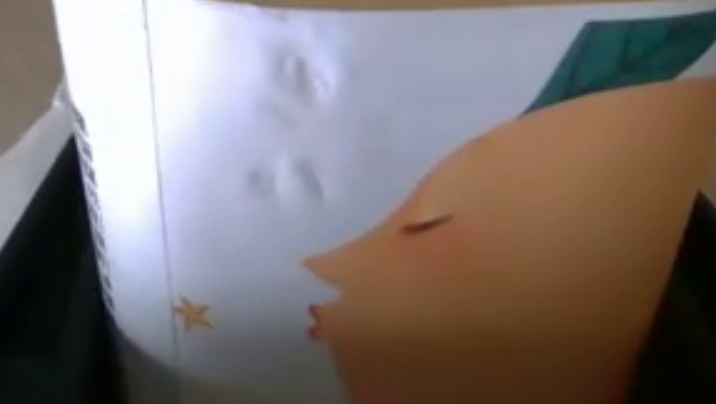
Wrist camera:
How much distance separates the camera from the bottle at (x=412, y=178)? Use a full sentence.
The z-distance from the camera to the bottle at (x=412, y=178) is 6.5 centimeters.

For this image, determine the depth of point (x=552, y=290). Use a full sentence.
The depth of point (x=552, y=290) is 7.4 centimeters.

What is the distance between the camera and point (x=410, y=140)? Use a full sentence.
Point (x=410, y=140) sits 6.3 centimeters from the camera.

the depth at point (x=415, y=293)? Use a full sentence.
Measured from the camera, point (x=415, y=293) is 7.2 centimeters away.

